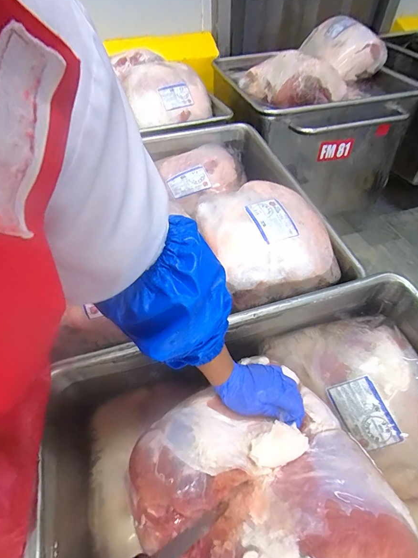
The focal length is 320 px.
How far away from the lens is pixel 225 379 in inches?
17.05

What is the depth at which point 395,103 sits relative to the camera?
115.1 centimetres

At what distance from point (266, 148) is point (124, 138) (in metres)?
0.777

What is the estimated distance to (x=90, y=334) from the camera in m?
0.556

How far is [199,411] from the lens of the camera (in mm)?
430

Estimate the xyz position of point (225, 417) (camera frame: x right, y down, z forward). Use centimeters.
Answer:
(2.2, 18.9, 42.5)

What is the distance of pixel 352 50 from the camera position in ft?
4.234

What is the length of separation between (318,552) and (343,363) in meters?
0.282

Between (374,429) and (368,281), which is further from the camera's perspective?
(368,281)

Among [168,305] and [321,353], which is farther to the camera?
[321,353]

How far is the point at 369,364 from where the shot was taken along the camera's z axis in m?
0.520

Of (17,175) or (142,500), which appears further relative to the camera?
(142,500)

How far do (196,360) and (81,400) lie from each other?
27.0cm

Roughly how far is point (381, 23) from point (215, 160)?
1.999 metres

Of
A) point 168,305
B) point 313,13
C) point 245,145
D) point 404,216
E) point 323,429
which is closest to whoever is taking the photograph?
point 168,305

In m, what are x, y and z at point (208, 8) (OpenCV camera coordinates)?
(-0.001, -1.388, 1.696)

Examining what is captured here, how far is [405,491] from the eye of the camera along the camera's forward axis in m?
0.444

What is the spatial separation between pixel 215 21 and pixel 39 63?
6.678ft

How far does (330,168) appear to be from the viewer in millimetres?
1600

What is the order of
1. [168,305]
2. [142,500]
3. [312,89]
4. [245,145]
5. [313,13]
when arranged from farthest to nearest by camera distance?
[313,13] → [312,89] → [245,145] → [142,500] → [168,305]

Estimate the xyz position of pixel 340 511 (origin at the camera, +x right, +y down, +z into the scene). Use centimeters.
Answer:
(15.2, 26.8, 35.0)

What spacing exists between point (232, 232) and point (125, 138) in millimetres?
435

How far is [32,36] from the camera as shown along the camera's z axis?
11.8 cm
